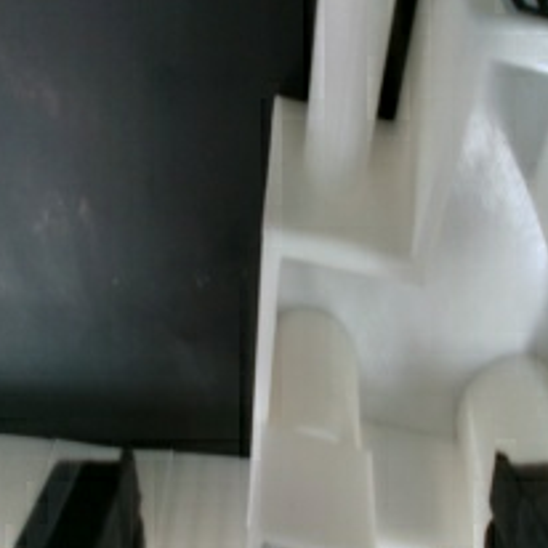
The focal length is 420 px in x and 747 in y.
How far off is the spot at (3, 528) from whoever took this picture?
Roughly 16.5cm
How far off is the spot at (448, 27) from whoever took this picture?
Roughly 7.6cm
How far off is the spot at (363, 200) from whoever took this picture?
Roughly 9.3cm
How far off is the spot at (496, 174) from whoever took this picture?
Roughly 10.7cm
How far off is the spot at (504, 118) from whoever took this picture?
Roughly 10.1cm
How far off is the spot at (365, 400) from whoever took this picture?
Roughly 14.6cm
